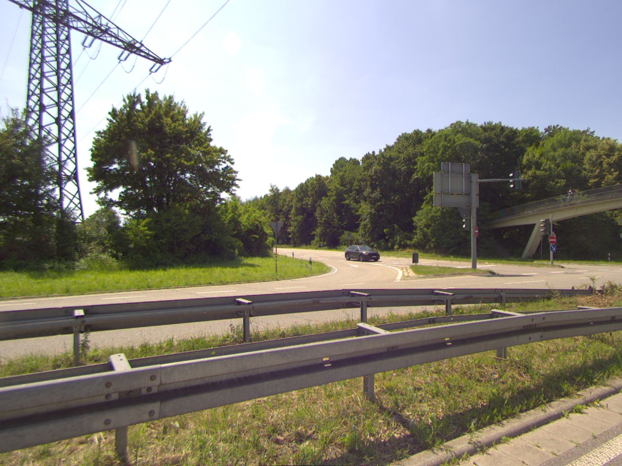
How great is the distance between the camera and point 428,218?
5512 centimetres

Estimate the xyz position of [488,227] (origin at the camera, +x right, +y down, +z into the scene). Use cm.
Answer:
(2721, -83, 5901)

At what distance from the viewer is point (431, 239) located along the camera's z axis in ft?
183

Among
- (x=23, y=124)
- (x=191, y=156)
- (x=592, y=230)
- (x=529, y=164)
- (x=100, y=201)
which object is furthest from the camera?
(x=529, y=164)

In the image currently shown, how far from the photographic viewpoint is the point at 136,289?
13.4 meters

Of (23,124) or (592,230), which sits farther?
(592,230)

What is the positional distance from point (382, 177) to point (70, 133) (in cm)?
4899

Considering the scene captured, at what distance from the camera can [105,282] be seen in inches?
561

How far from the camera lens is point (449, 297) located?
7132 millimetres

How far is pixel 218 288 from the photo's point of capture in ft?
43.4

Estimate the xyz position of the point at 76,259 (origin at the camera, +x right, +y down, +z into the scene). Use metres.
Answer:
(-11.46, 1.25, 18.52)

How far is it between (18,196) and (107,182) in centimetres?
652

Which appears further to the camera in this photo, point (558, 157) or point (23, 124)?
point (558, 157)

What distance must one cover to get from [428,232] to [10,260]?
50415 mm

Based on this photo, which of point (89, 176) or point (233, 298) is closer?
point (233, 298)

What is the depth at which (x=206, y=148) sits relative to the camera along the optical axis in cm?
2721

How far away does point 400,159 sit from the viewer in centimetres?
6560

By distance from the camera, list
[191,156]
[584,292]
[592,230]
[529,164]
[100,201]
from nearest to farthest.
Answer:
[584,292], [191,156], [100,201], [592,230], [529,164]

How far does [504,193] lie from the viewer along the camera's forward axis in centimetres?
5737

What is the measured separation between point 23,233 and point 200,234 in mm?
9608

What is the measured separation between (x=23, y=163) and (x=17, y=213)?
3.82 meters

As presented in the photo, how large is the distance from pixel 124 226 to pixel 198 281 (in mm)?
8319

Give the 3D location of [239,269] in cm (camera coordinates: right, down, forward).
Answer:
(-381, 186, 2039)
